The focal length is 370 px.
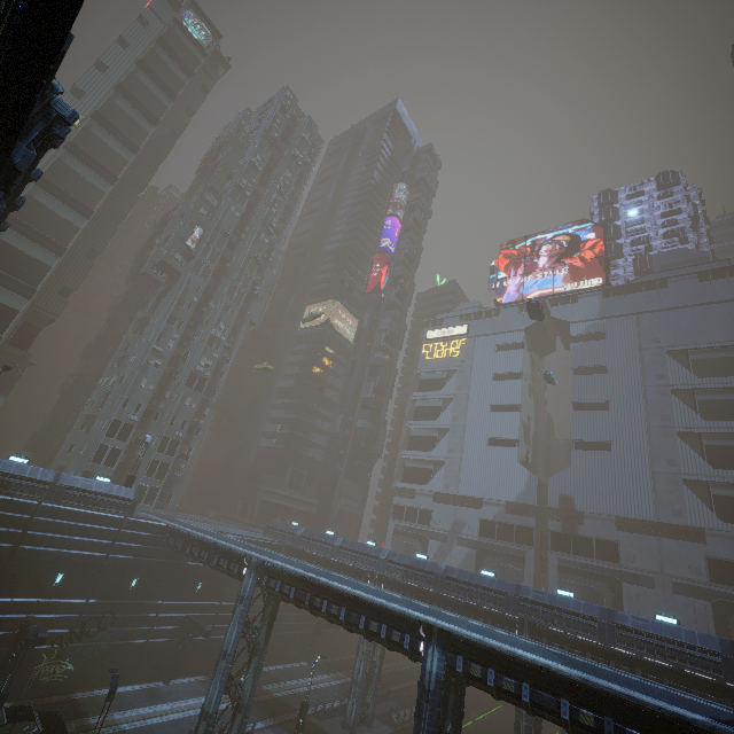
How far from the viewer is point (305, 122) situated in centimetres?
7238

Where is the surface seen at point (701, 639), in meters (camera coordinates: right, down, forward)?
(19.84, 16.17, 21.78)

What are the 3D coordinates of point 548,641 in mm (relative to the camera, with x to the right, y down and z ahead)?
(12808, 19354, 25859)

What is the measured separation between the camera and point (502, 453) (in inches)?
2317

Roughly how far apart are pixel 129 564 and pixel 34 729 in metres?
11.1

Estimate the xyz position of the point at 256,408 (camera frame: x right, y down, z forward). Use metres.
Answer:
(-21.03, 7.96, 69.75)

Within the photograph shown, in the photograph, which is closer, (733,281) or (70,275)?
(70,275)

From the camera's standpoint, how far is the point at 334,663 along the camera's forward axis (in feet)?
149

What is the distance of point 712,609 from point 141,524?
5753 centimetres

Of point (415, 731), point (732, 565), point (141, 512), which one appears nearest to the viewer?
point (415, 731)

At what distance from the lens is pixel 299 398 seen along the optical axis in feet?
226

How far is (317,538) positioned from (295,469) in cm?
2405

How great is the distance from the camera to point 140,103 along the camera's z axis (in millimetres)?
50312

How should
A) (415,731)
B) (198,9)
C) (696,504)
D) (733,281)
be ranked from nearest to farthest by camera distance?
(415,731) → (696,504) → (733,281) → (198,9)

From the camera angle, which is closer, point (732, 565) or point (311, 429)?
point (732, 565)

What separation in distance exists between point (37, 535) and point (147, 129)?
5195 centimetres

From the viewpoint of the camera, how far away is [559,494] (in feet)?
169

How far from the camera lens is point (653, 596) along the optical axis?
41.7m

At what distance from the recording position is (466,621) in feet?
62.1

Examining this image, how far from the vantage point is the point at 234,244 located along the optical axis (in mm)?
58906

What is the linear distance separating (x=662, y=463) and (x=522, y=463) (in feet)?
58.9

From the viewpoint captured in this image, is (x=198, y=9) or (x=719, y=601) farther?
(x=198, y=9)

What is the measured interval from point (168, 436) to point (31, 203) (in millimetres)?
29974
